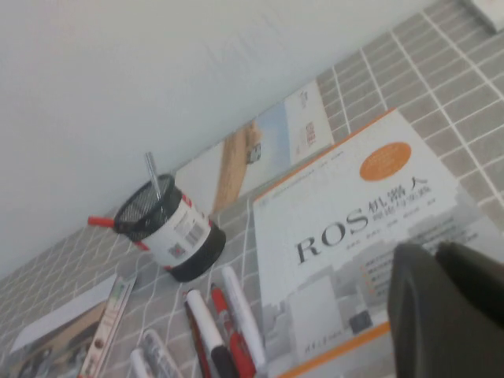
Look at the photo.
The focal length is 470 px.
[request] Depth of the pen holder from the viewer?
[1] 38.1 inches
[2] 20.2 inches
[3] 71.6 inches
[4] 134.7 inches
[reply] [2]
[request] To grasp the pen holder, what opening width is needed?
[1] 5.0 inches
[2] 2.7 inches
[reply] [2]
[request] What's the real length of the pen holder, longest dimension?
[1] 3.4 inches
[2] 2.4 inches
[3] 4.8 inches
[reply] [3]
